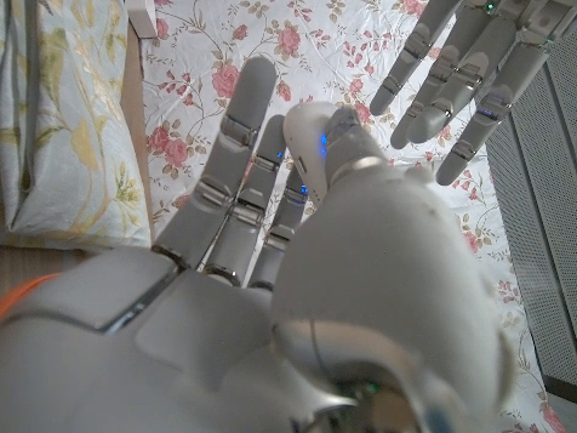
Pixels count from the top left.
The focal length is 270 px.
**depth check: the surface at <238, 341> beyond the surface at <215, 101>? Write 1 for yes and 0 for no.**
0

